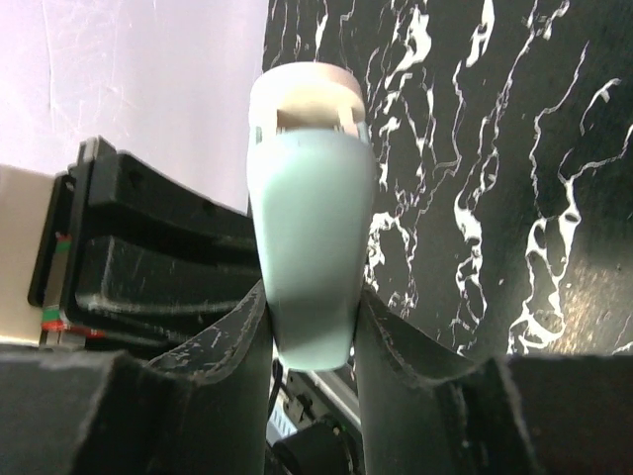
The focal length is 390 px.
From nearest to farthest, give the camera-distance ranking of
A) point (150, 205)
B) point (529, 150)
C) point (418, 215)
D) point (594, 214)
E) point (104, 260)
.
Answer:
point (104, 260) < point (150, 205) < point (594, 214) < point (529, 150) < point (418, 215)

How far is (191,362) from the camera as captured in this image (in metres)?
0.073

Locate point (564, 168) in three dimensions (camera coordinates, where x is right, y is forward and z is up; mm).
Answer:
(136, 213, 41)

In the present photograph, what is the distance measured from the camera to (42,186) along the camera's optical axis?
0.429 ft

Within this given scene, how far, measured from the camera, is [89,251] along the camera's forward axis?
12.2cm

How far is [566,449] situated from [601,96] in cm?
22.7

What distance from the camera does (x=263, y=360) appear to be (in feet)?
0.375

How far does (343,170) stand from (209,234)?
3.33 inches

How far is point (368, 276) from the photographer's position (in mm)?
347

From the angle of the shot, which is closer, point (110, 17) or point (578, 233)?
point (578, 233)

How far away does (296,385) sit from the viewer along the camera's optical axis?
44.5 cm

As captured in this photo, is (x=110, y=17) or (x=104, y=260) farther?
(x=110, y=17)

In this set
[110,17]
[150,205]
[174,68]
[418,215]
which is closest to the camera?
[150,205]

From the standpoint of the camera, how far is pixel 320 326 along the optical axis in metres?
0.126

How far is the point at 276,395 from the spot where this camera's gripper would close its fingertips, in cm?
36.8

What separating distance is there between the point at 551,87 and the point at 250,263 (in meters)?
0.192

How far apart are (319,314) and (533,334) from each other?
17.5 centimetres

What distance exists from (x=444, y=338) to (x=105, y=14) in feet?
1.481

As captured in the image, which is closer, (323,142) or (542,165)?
(323,142)

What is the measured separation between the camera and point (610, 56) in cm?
19.2

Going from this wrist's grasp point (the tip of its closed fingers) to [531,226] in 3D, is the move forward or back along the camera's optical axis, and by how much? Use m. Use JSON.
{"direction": "forward", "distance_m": 0.081}

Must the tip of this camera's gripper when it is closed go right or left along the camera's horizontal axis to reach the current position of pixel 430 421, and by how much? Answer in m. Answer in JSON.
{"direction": "right", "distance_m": 0.017}

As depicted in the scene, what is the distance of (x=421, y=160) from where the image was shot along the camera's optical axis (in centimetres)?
29.0

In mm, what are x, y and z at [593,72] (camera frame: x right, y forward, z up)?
(141, 198, 87)

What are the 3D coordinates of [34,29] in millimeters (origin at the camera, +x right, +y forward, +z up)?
(-276, 370, 205)

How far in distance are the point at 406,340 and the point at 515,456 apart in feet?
0.169

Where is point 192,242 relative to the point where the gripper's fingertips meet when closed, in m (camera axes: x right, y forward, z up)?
(-0.050, 0.008, 0.019)
